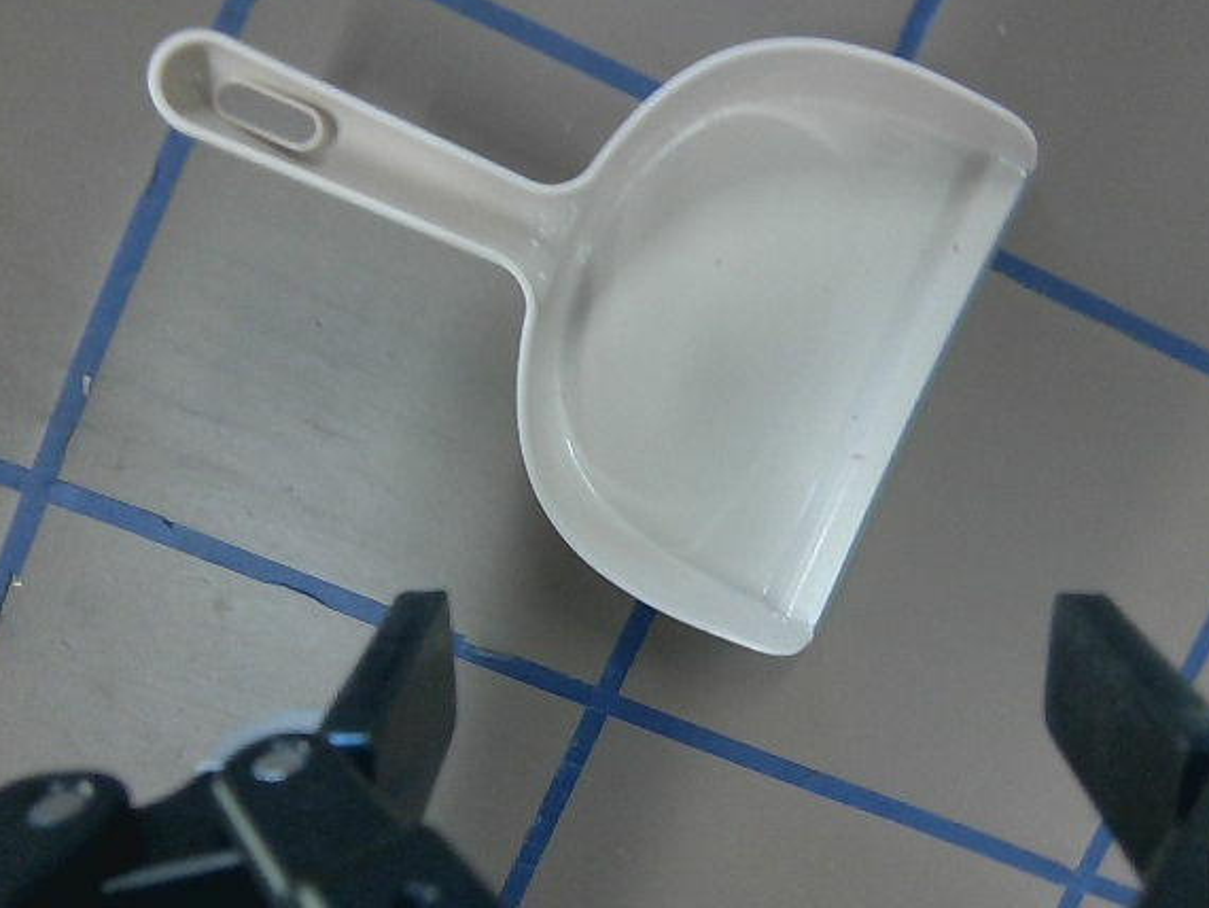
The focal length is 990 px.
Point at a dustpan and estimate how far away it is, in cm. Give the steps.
Position in the image: (768, 402)
Opposite edges: (163, 42), (916, 399)
Span in the image = sqrt((916 - 163)^2 + (399 - 42)^2) = 833 px
Physical span ≈ 31.0 cm
Distance from the camera = focal length * physical span / span in the image = 990 * 31.0 / 833 = 36.8 cm
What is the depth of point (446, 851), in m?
0.086
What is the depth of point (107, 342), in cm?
37.3
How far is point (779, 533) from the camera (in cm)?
38.8
